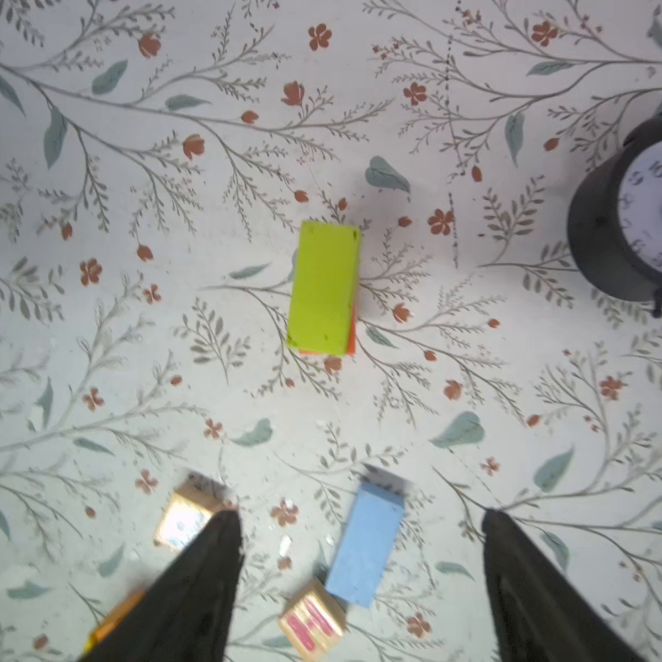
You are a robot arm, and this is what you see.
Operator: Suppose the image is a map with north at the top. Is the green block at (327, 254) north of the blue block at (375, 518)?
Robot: yes
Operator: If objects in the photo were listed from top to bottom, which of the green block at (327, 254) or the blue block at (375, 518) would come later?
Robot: the blue block
